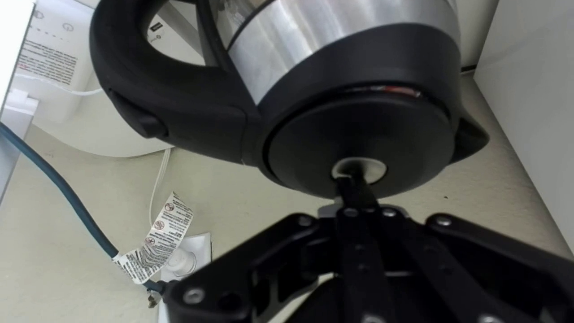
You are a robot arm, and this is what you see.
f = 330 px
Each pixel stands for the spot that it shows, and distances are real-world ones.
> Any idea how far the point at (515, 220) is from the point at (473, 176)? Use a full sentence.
Taking depth into account, the point at (515, 220) and the point at (473, 176) are 61mm apart.
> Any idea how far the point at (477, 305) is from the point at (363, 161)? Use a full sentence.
Taking depth into account, the point at (477, 305) and the point at (363, 161) are 89mm apart.
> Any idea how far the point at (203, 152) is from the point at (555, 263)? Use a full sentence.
Taking depth into account, the point at (203, 152) and the point at (555, 263) are 144mm apart.
